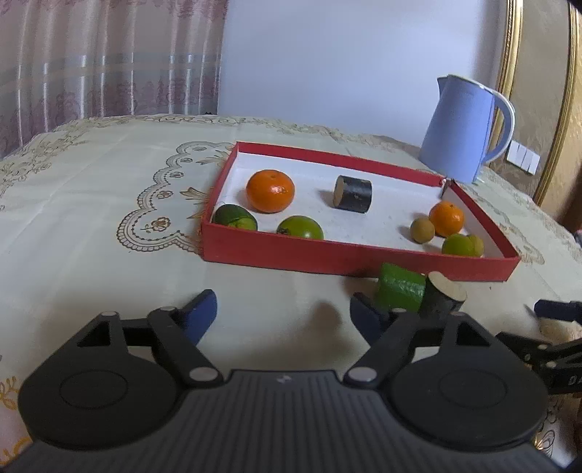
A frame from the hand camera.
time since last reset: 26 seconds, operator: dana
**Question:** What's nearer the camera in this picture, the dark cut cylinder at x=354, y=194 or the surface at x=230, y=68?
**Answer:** The dark cut cylinder at x=354, y=194.

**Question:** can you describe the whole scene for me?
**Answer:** a table covered with a patterned cloth has a red-rimmed tray with a white inside, holding orange, green and brownish round things plus a dark cylinder. a green block and another dark cylinder sit just outside the tray, with a blue pitcher behind it. black gripper parts show along the bottom of the view.

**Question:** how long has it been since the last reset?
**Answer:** 26 seconds

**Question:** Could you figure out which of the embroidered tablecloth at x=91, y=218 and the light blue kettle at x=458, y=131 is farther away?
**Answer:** The light blue kettle.

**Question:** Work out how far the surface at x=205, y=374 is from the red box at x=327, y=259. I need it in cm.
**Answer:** 14 cm.

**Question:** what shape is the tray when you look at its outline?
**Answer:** rectangular

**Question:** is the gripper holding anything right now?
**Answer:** no, nothing held

